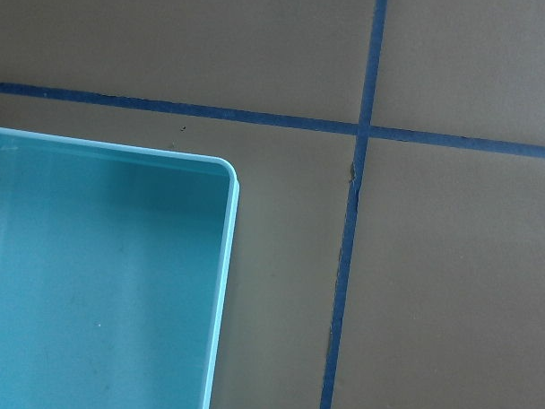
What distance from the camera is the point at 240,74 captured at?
1.227 ft

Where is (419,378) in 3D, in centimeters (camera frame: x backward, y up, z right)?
(-37.9, -15.9, 13.5)

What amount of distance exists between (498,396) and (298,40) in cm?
37.1

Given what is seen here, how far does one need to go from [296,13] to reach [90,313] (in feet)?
1.09

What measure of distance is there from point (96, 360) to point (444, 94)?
40.0cm

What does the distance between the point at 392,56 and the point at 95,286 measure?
1.118ft

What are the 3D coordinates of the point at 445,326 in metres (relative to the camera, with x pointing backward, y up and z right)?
(-0.377, -0.111, 0.157)

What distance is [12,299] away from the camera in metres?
0.39

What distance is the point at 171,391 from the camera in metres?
0.39

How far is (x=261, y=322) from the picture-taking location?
0.38 m

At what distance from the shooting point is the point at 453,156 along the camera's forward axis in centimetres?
37.0

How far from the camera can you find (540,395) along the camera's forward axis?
1.233 feet

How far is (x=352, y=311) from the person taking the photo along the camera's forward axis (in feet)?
1.24

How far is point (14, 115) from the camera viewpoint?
1.255 ft

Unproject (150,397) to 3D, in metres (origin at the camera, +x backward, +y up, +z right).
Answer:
(-0.386, -0.180, -0.114)

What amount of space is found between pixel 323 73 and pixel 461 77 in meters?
0.12

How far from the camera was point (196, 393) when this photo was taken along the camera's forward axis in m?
0.38

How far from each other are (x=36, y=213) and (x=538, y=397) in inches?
19.31
